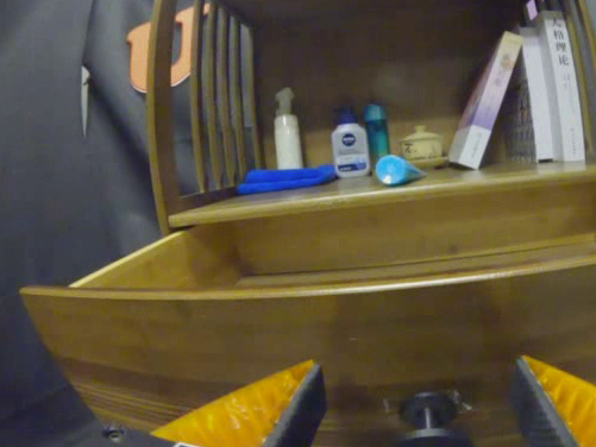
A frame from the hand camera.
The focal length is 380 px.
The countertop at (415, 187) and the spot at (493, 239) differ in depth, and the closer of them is the countertop at (415, 187).
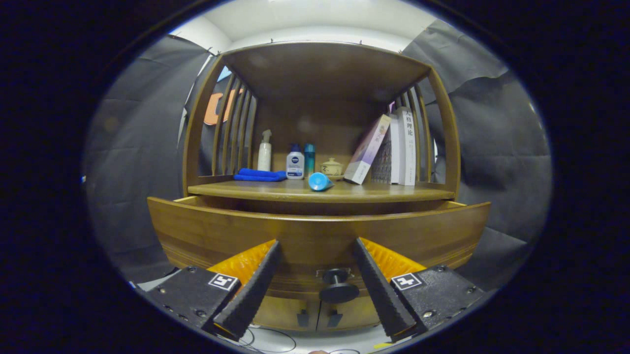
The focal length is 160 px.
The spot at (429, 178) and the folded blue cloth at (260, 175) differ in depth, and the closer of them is the spot at (429, 178).
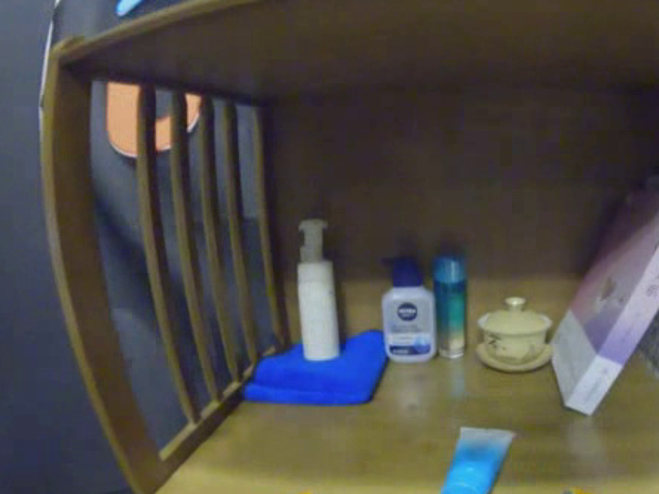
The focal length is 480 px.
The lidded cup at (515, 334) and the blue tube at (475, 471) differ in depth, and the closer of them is the blue tube.
